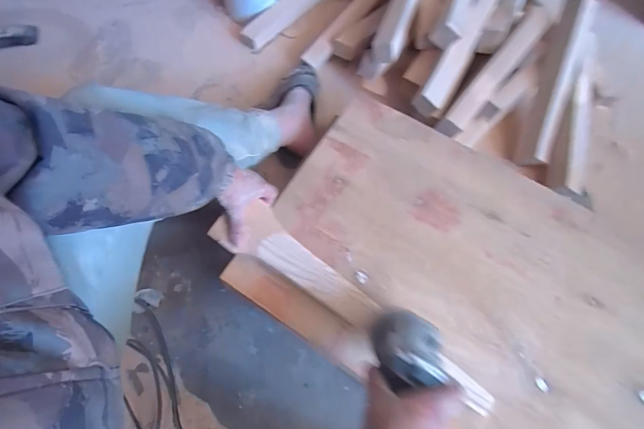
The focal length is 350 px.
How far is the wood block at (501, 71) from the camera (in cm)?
72.3
